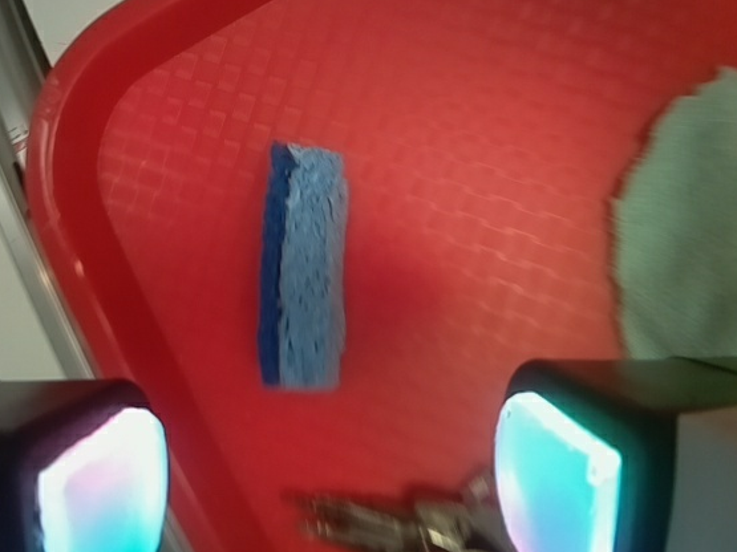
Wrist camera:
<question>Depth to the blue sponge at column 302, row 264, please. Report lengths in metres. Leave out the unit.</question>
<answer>0.119</answer>
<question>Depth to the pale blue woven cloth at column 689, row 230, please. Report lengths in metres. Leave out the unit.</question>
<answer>0.122</answer>
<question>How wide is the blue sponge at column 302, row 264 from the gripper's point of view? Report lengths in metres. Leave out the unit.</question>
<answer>0.024</answer>
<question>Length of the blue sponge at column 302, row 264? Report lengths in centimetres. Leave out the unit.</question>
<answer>6.5</answer>
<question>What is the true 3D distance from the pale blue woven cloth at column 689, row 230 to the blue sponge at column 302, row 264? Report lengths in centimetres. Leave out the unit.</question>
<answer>11.6</answer>
